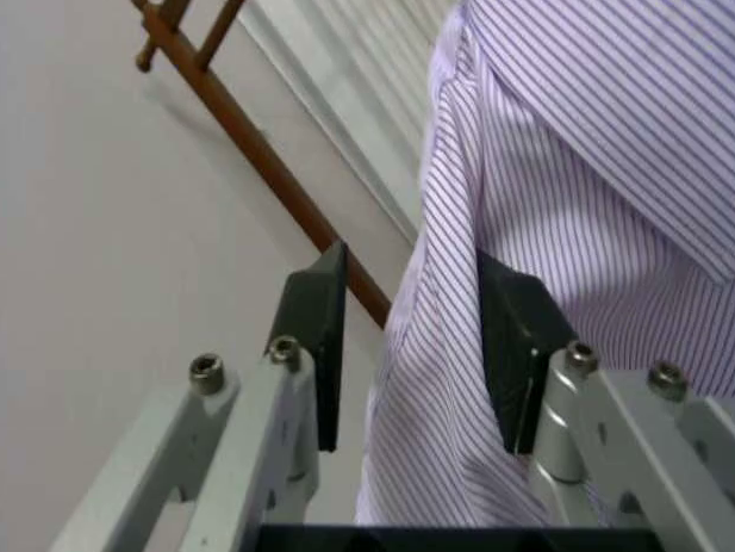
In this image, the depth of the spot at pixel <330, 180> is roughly 115.0 cm.
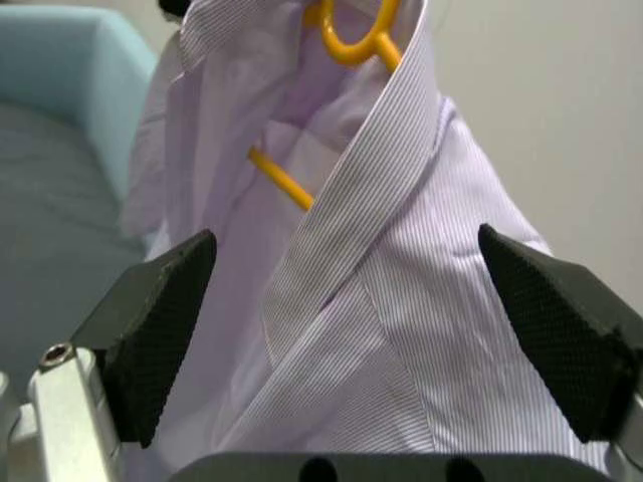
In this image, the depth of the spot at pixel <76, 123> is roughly 128.6 cm.
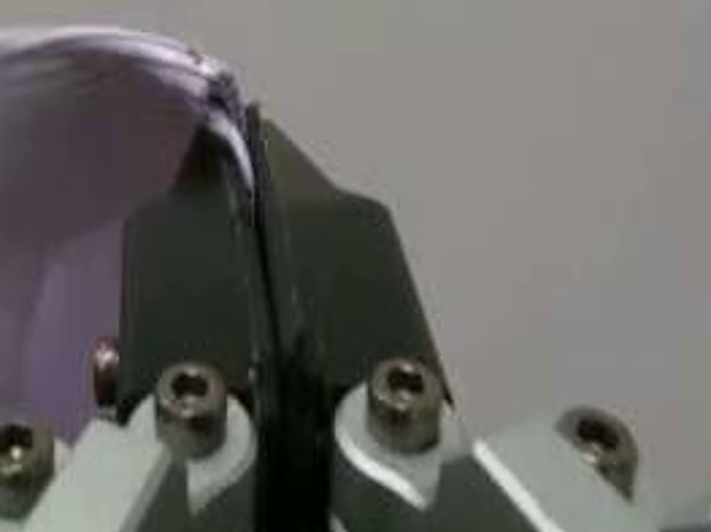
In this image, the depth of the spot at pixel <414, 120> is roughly 61.0 cm.
